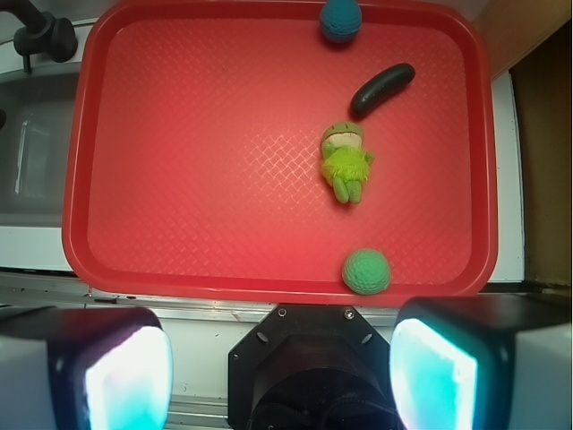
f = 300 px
What's the z-distance of the blue knitted ball located at (x=341, y=19) from the camera?
1: 272 millimetres
2: 573 millimetres
3: 129 millimetres

1: 272 millimetres

Does the point at (x=209, y=124) or the green ball located at (x=365, y=270) sit farther from the camera?
1: the point at (x=209, y=124)
2: the green ball located at (x=365, y=270)

1: the point at (x=209, y=124)

What's the z-distance of the yellow-green plush toy located at (x=345, y=167) from the camera?
1: 253 millimetres
2: 364 millimetres

1: 253 millimetres

Depth estimate for the point at (x=511, y=245), please.
1: 191 millimetres
2: 421 millimetres
3: 624 millimetres
4: 284 millimetres

4: 284 millimetres

Along the viewing direction, how far away is the point at (x=131, y=223)?
1: 290 millimetres
2: 433 millimetres

1: 290 millimetres

I want to know how far the point at (x=510, y=100) is from the camera.
1: 294 millimetres
2: 419 millimetres

1: 294 millimetres

Estimate how far from the lens the point at (x=224, y=240) is.
1: 287 millimetres
2: 163 millimetres

1: 287 millimetres

Estimate the distance from the camera to the point at (x=390, y=175).
1: 196 millimetres
2: 92 millimetres
3: 134 millimetres
4: 285 millimetres

4: 285 millimetres

